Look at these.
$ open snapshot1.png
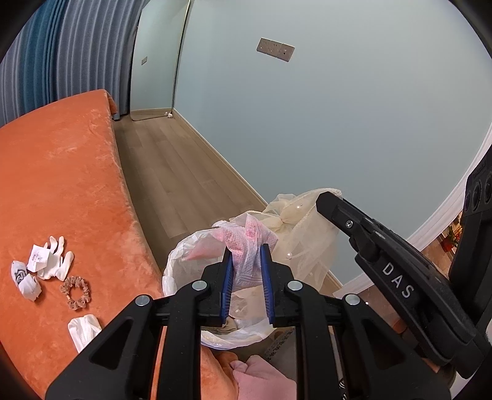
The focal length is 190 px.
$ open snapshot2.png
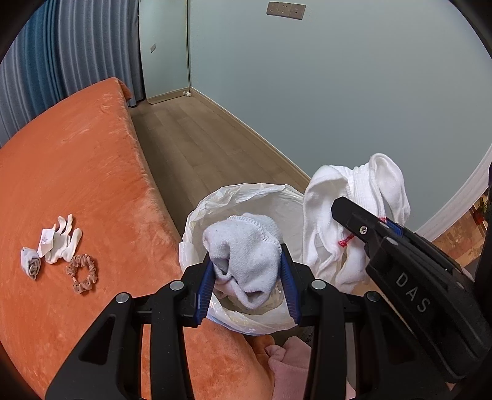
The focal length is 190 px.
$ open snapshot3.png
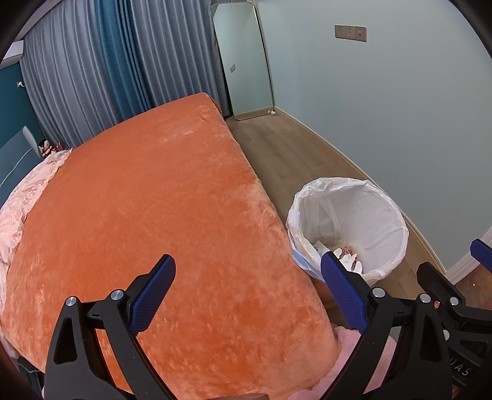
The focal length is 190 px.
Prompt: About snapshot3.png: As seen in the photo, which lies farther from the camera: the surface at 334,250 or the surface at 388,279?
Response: The surface at 388,279.

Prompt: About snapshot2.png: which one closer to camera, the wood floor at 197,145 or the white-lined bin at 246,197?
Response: The white-lined bin.

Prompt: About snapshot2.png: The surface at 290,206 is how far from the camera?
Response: 0.364 meters.

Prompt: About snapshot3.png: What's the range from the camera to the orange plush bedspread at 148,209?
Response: 0.460 meters.

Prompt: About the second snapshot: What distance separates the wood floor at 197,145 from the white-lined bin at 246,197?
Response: 1.011 meters.

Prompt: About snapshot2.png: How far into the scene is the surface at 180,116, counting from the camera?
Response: 1.447 meters.

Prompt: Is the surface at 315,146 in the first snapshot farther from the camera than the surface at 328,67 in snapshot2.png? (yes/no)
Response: Yes.

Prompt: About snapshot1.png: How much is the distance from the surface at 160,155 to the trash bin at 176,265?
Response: 1.233 meters.

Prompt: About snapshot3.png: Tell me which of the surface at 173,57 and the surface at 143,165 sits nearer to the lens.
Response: The surface at 143,165.

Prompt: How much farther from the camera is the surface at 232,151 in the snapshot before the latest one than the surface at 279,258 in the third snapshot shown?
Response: 0.900 meters.

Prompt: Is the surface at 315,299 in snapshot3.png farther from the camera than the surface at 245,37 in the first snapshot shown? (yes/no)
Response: No.

